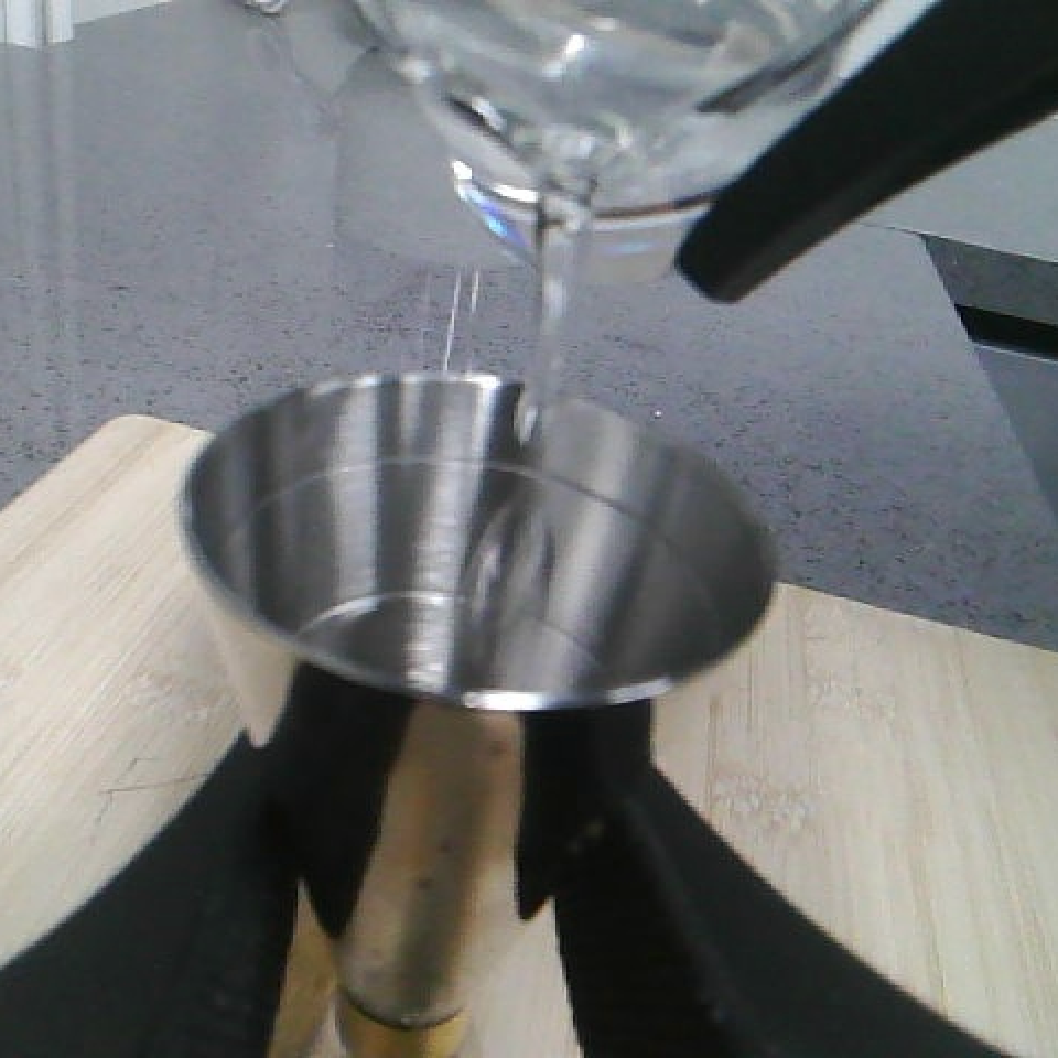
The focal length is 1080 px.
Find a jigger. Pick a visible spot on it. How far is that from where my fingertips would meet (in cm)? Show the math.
Where the fingertips would meet: at (433, 793), depth ≈ 11.6 cm
Jigger: at (459, 605), depth ≈ 11.7 cm
Forward = object depth − fingertip depth = 11.7 − 11.6 = 0.1 cm
Right of the fingertips ≈ 0.3 cm
Down from the fingertips ≈ -2.0 cm
Distance = √(forward² + right² + down²) = √(0.1² + 0.3² + (-2.0)²) = 2.0 cm
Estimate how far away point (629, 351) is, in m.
0.454
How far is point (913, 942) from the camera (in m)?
0.199
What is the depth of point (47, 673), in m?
0.217
